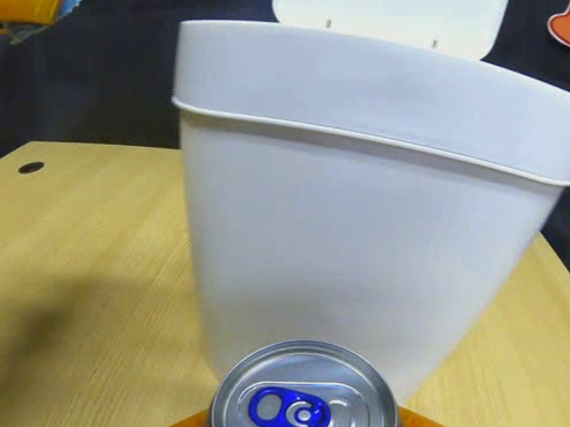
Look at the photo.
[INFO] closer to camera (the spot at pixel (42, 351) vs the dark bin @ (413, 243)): not in this picture
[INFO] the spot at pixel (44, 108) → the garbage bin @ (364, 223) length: 29.7 inches
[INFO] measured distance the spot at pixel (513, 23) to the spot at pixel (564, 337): 18.7 inches
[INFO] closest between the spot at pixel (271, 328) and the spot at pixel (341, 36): the spot at pixel (341, 36)
